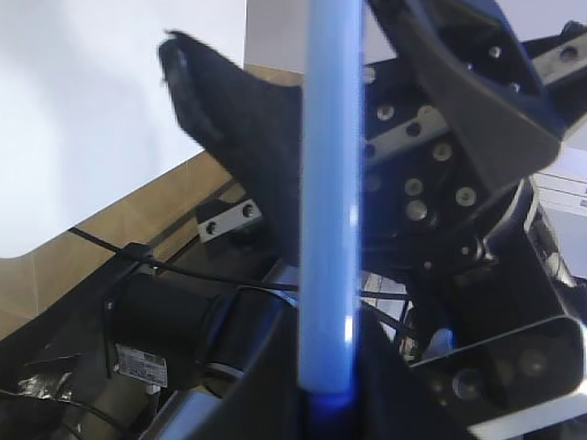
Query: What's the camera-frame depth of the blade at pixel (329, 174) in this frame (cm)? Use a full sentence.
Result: The photo places the blade at pixel (329, 174) at a depth of 8.0cm.
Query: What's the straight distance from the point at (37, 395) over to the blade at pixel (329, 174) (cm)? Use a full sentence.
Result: The segment joining the point at (37, 395) and the blade at pixel (329, 174) has a length of 46.8cm.
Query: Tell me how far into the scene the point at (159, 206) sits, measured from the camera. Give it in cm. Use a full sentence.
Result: The estimated depth of the point at (159, 206) from the camera is 208.8cm.
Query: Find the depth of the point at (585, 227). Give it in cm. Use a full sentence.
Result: Measured from the camera, the point at (585, 227) is 315.2cm away.
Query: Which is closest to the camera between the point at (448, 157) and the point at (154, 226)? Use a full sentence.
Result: Comparing the point at (448, 157) and the point at (154, 226), the smaller distance from the camera belongs to the point at (448, 157).
